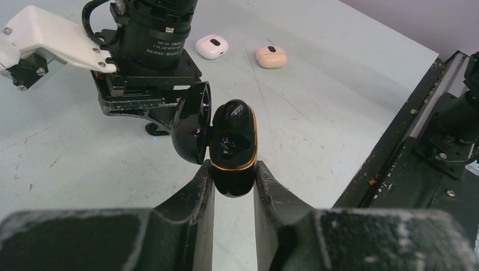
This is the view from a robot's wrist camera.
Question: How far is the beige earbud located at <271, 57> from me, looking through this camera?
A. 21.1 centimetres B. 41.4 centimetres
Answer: B.

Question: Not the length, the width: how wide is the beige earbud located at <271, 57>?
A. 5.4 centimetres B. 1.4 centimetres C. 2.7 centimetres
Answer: A.

